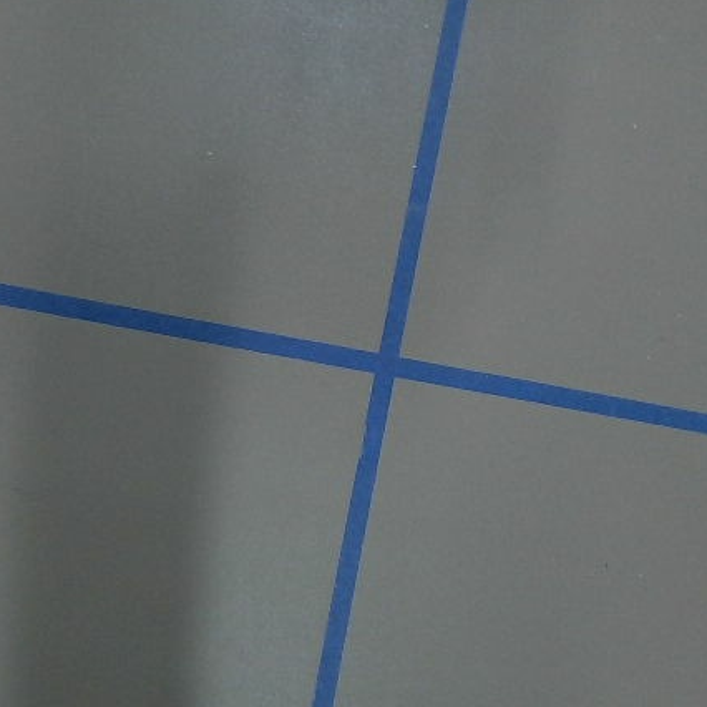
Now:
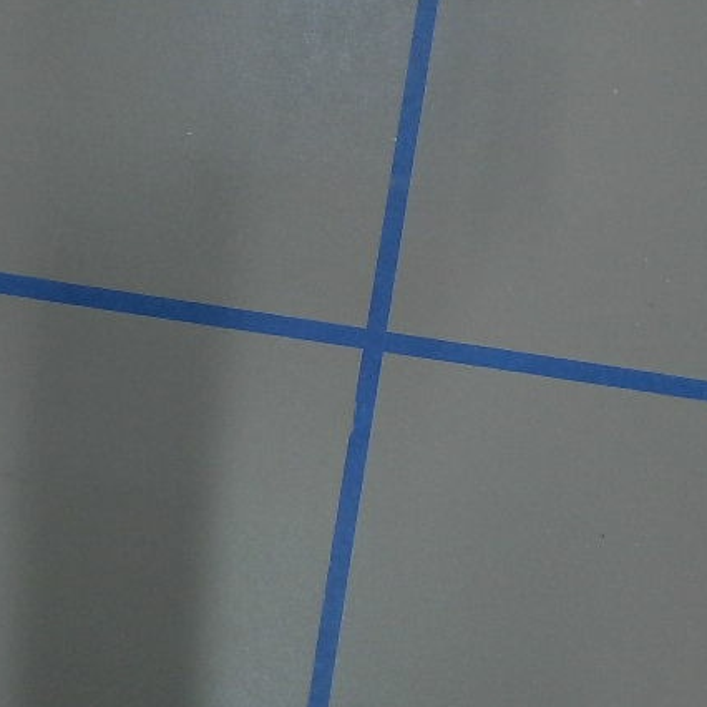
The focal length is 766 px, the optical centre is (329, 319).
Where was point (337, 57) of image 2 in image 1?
[358, 81]
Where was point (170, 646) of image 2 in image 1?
[172, 664]
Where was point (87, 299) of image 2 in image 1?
[101, 315]
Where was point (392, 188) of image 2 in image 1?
[409, 214]
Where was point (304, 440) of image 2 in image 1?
[313, 463]
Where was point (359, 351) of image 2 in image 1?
[371, 375]
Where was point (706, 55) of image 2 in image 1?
out of view
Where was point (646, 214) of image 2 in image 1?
[660, 248]
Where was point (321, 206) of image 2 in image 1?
[337, 230]
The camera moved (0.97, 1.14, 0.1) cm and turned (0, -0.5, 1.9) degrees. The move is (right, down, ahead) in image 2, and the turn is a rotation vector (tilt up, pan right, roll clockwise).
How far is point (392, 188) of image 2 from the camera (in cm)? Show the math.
Match in image 1: (409, 214)
Lens distortion: small
Corrected for the turn = (409, 214) rotated by (0, 0.5, -1.9) degrees = (412, 211)
Parallax in y = 211 − 188 = 23 px
Pixels from centre = 211 − 319 = -108 px
Depth = (focal length × move down − pixels from centre × move ahead) ÷ parallax = (766 × 1.14 − (-108) × 0.1) ÷ 23 = (873.24 − (-10.8)) ÷ 23 = 884.04 ÷ 23 = 38.4 cm
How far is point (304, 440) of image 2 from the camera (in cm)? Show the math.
Match in image 1: (313, 463)
Lens distortion: small
Corrected for the turn = (313, 463) rotated by (0, 0.5, -1.9) degrees = (324, 463)
Parallax in y = 463 − 440 = 23 px
Pixels from centre = 463 − 319 = 144 px
Depth = (focal length × move down − pixels from centre × move ahead) ÷ parallax = (766 × 1.14 − 144 × 0.1) ÷ 23 = (873.24 − 14.4) ÷ 23 = 858.84 ÷ 23 = 37.3 cm
